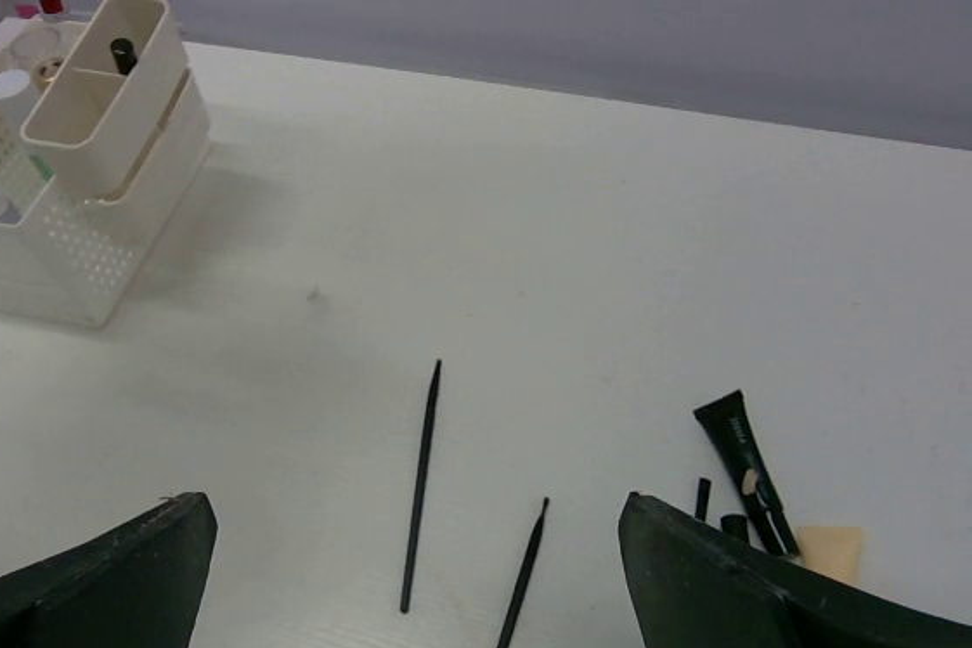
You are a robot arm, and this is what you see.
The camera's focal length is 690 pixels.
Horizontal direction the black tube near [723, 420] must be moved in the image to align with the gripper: left.
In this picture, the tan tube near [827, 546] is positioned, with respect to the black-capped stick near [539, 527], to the right.
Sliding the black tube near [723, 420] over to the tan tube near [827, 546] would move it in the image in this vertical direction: down.
